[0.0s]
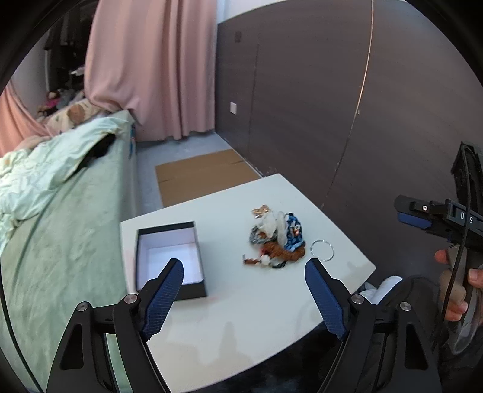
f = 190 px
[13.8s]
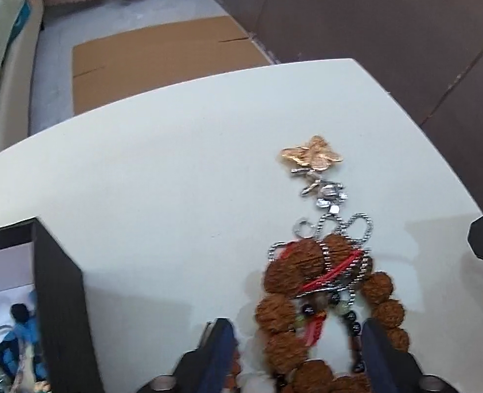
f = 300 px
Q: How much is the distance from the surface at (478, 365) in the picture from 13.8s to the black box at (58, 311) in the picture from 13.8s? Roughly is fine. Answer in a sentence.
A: Measured in 3D, the distance from the surface at (478, 365) in the picture from 13.8s to the black box at (58, 311) in the picture from 13.8s is 0.24m.
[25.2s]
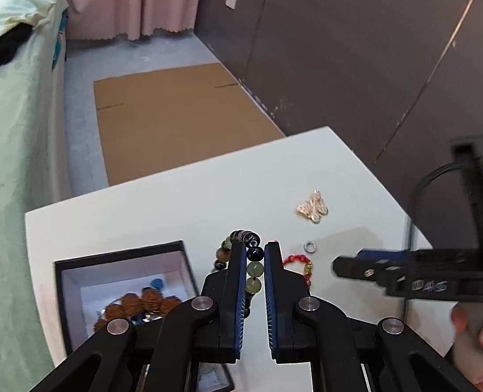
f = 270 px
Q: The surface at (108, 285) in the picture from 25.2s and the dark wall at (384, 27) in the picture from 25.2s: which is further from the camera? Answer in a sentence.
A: Looking at the surface at (108, 285) in the picture from 25.2s and the dark wall at (384, 27) in the picture from 25.2s, the one further back is the dark wall at (384, 27) in the picture from 25.2s.
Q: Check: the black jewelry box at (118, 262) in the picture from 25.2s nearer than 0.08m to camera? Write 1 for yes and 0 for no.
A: 0
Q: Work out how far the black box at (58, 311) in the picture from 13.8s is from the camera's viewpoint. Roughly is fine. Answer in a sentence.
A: Seen from the camera, the black box at (58, 311) in the picture from 13.8s lies at a depth of 0.09m.
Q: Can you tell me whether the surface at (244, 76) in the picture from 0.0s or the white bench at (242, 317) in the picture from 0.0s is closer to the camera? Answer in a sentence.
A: Of the two, the surface at (244, 76) in the picture from 0.0s and the white bench at (242, 317) in the picture from 0.0s, the one nearest the camera is the white bench at (242, 317) in the picture from 0.0s.
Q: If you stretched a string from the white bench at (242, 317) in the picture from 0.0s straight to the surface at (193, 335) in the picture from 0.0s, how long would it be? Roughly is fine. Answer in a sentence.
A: Measured point to point, the white bench at (242, 317) in the picture from 0.0s and the surface at (193, 335) in the picture from 0.0s are 0.08m apart.
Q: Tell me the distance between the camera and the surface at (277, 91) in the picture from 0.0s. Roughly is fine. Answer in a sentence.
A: Seen from the camera, the surface at (277, 91) in the picture from 0.0s lies at a depth of 0.84m.
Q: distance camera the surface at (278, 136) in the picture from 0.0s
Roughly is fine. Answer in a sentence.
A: Measured from the camera, the surface at (278, 136) in the picture from 0.0s is 0.97m away.
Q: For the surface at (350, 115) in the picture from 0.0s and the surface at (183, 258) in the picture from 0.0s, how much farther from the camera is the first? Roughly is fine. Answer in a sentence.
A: The depth offset of the surface at (350, 115) in the picture from 0.0s relative to the surface at (183, 258) in the picture from 0.0s is 0.23m.
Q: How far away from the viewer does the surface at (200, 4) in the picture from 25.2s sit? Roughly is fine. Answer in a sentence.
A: From where the picture was taken, the surface at (200, 4) in the picture from 25.2s is about 1.30m away.
